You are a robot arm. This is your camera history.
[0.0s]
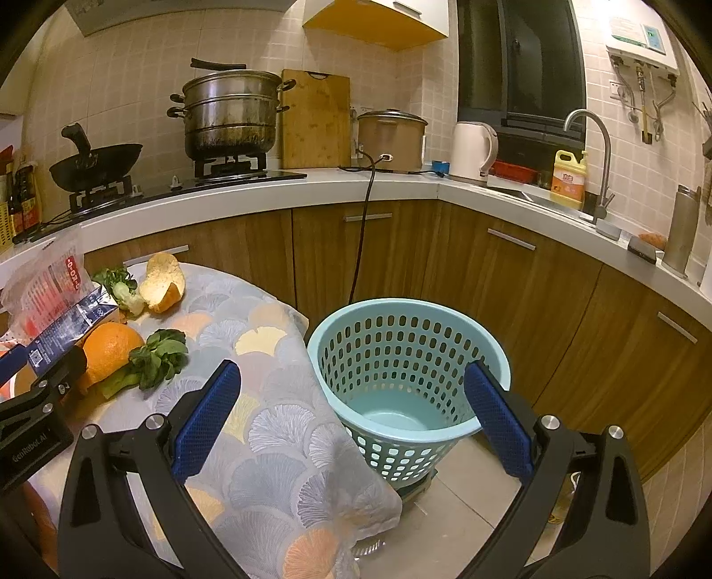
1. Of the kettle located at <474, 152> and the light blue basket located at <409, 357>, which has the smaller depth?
The light blue basket
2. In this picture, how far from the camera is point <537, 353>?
23.2 inches
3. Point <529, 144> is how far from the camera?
36.2 inches
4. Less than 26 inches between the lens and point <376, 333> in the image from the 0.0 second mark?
Yes
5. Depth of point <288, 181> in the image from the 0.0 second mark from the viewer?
22.3 inches
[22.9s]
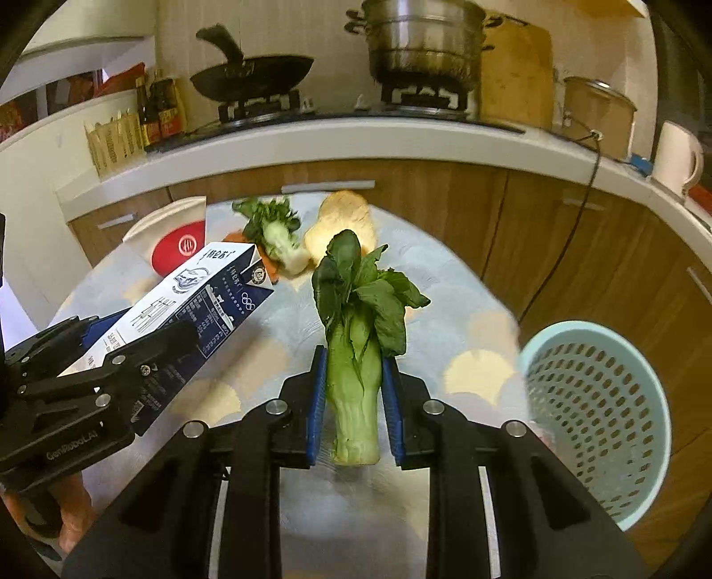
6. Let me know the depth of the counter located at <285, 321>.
8.4 inches
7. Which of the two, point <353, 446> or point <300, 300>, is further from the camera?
Point <300, 300>
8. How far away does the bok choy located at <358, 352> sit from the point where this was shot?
4.2 inches
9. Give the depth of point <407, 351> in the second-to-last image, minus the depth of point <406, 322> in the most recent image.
10.7 inches
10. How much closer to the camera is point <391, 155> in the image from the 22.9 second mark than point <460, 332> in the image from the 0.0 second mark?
2.2 inches
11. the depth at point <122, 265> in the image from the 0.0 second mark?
15.0 inches
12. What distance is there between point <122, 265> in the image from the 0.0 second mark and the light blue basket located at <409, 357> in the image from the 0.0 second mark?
22.8 inches
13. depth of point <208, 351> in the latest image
5.3 inches
